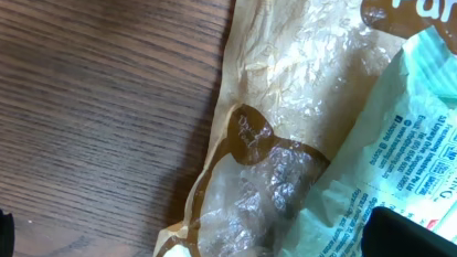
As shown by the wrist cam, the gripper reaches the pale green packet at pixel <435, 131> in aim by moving up.
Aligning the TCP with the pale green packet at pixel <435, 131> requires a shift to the right.
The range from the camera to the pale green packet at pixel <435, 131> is 9 centimetres.
